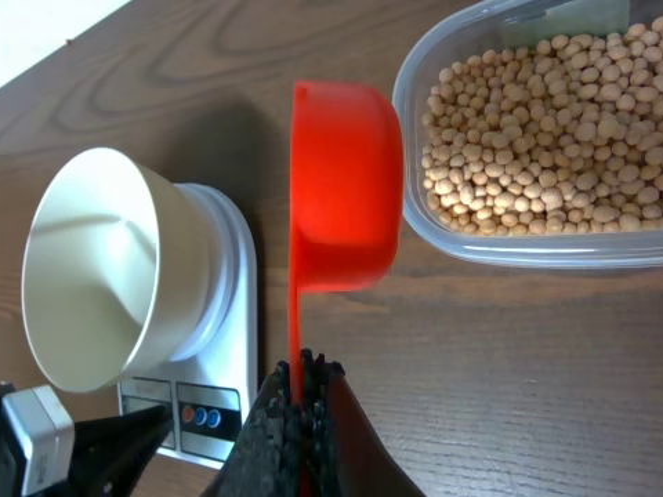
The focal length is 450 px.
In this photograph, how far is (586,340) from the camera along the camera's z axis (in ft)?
0.774

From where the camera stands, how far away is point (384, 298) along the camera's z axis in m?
0.291

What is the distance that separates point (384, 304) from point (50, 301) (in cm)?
26.1

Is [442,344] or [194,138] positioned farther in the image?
[194,138]

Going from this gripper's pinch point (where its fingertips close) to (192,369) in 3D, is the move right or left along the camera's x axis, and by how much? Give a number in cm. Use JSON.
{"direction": "left", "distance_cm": 9.8}

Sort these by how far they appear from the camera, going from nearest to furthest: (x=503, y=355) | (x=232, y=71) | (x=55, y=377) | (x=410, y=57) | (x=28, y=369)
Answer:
(x=410, y=57)
(x=503, y=355)
(x=55, y=377)
(x=232, y=71)
(x=28, y=369)

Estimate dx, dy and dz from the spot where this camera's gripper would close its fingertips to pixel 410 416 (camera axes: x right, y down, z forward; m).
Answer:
(0.056, 0.067, 0.180)

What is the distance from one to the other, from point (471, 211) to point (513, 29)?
86 mm

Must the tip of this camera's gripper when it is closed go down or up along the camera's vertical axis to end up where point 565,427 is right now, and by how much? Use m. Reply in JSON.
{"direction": "down", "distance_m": 0.056}

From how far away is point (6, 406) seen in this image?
0.222 metres

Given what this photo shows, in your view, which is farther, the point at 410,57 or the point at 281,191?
the point at 281,191

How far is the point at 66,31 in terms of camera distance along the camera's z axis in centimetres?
52.1

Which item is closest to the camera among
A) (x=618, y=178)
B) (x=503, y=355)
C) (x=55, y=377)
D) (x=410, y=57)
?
(x=618, y=178)

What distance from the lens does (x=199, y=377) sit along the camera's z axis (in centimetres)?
33.3

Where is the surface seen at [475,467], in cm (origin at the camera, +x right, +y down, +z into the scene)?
(7.9, 12.0, 25.4)

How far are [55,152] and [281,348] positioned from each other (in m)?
0.413

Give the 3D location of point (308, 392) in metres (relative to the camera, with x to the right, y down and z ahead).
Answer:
(-0.004, 0.027, 0.084)

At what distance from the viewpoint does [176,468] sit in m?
0.365

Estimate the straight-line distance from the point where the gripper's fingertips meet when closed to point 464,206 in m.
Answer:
0.146

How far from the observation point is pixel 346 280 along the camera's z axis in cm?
10.6

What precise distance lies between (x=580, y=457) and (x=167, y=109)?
0.417 meters

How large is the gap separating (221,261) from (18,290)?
39.5 cm

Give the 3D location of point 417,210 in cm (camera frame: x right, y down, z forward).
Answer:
(4.0, -1.8, 21.3)

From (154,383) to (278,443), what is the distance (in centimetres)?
33.2

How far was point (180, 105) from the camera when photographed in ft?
1.360

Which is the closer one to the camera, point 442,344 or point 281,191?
point 442,344

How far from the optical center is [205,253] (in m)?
0.299
